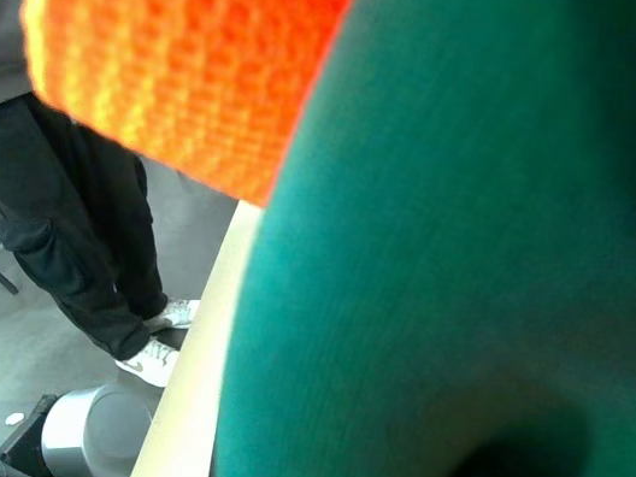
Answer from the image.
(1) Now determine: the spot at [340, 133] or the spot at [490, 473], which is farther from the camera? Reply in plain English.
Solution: Of the spot at [340, 133] and the spot at [490, 473], the one farther from the camera is the spot at [490, 473].
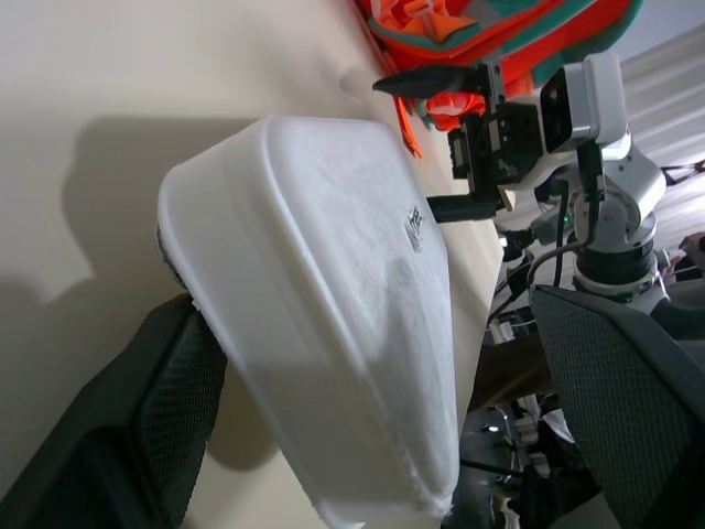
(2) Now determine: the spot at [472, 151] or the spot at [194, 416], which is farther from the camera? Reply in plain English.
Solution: Of the spot at [472, 151] and the spot at [194, 416], the one farther from the camera is the spot at [472, 151].
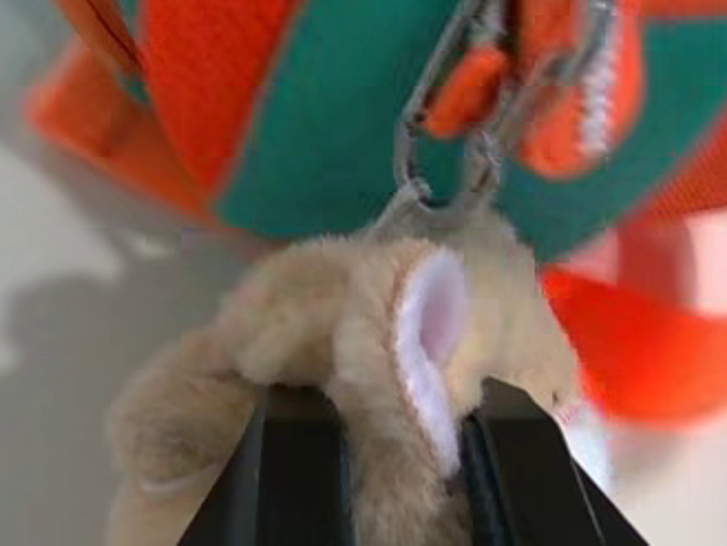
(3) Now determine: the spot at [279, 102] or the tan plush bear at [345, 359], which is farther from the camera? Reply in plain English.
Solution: Of the spot at [279, 102] and the tan plush bear at [345, 359], the one farther from the camera is the spot at [279, 102].
